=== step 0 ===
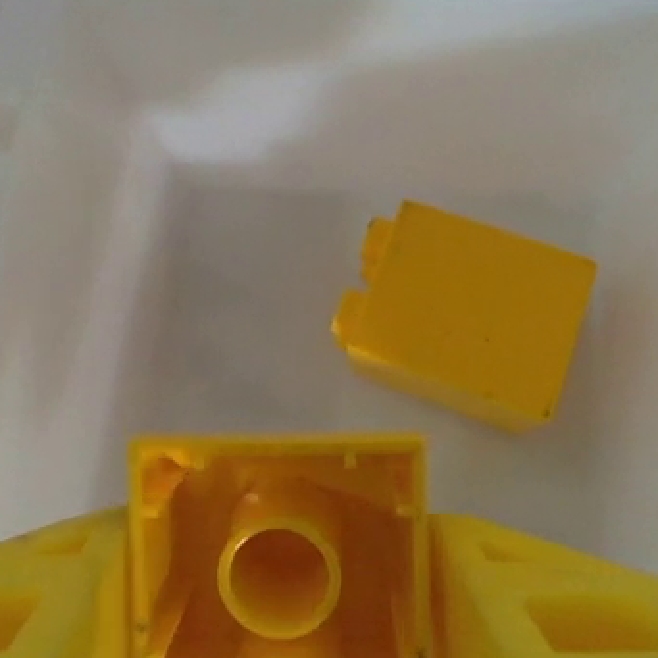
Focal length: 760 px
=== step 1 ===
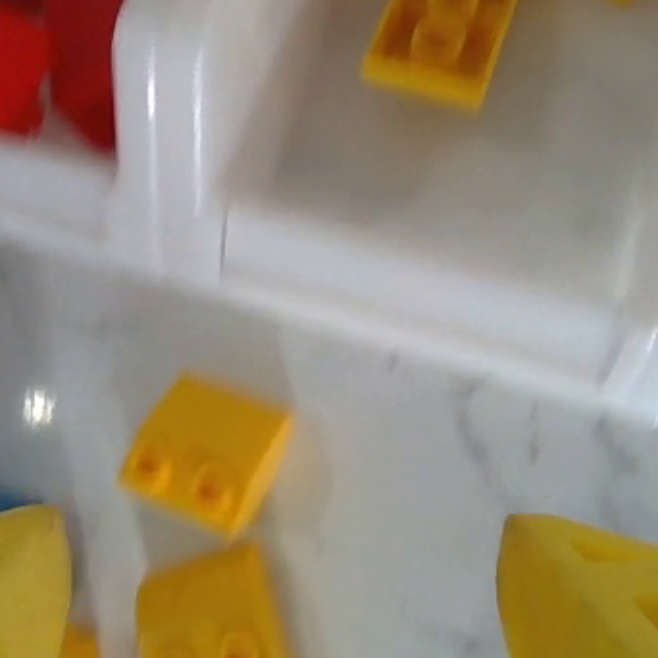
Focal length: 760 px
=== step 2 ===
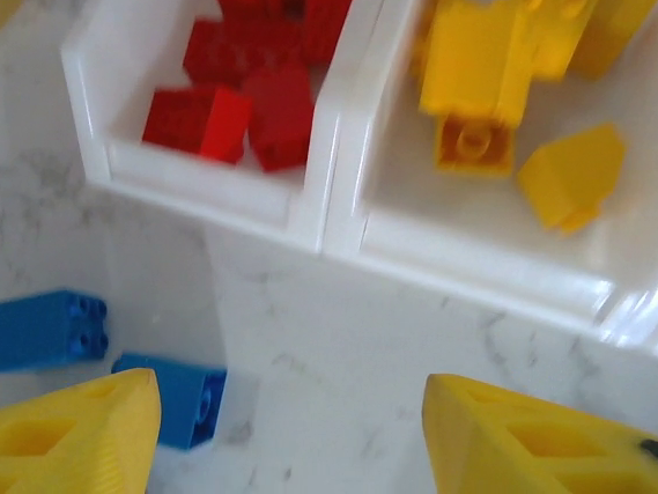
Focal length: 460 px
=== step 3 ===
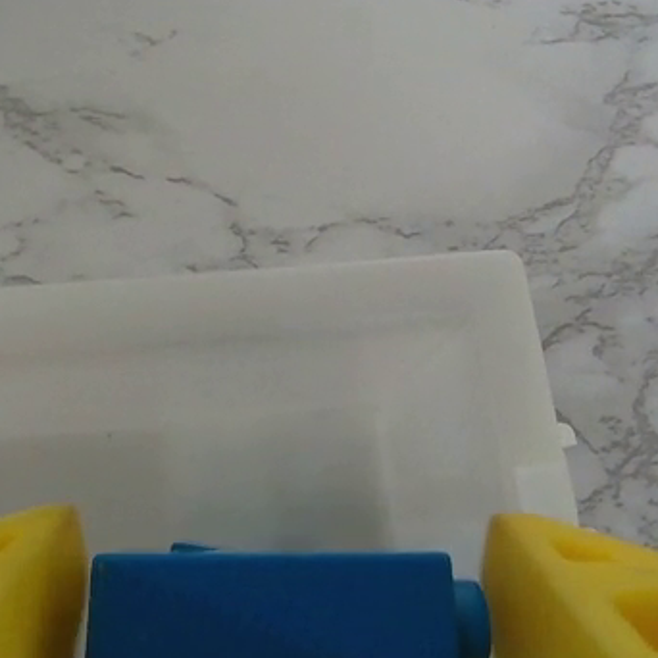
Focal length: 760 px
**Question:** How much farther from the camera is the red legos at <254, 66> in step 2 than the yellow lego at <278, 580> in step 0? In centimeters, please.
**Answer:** 14.5 cm

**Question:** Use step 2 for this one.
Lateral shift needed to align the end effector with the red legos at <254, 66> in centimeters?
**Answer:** left: 2.0 cm

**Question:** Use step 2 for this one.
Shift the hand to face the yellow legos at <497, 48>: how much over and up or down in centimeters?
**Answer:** right: 7.6 cm, then up: 5.9 cm

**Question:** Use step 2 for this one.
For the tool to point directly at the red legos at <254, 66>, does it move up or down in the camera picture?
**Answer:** up

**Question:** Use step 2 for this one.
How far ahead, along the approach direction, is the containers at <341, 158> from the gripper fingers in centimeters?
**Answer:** ~8.9 cm

